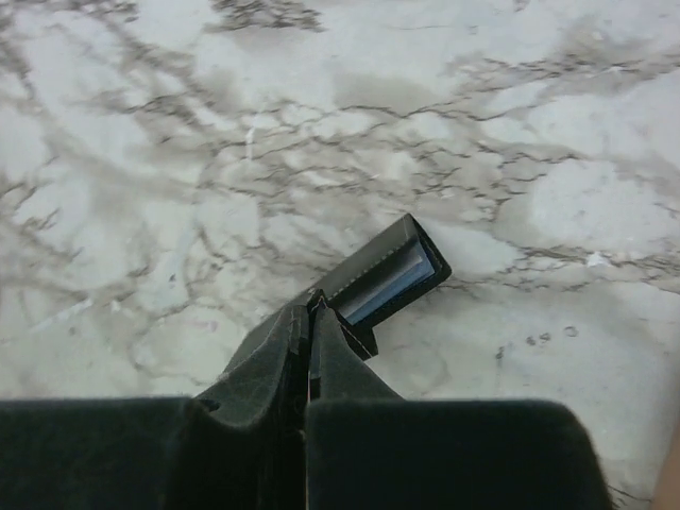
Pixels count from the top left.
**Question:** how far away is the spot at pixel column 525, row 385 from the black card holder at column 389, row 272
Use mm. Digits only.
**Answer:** 111

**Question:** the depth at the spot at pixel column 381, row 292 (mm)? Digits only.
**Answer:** 179

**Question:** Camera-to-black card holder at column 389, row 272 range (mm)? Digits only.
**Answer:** 179

